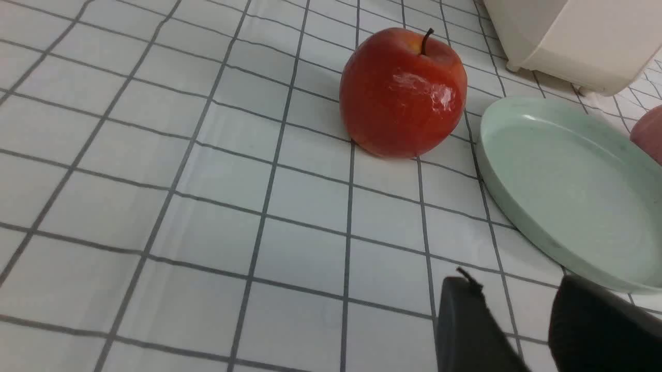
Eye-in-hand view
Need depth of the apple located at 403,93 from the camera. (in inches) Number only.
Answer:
10.3
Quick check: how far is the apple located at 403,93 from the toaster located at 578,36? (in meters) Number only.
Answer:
0.236
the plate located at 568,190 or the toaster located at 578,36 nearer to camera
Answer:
plate
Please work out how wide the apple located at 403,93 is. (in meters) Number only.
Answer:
0.076
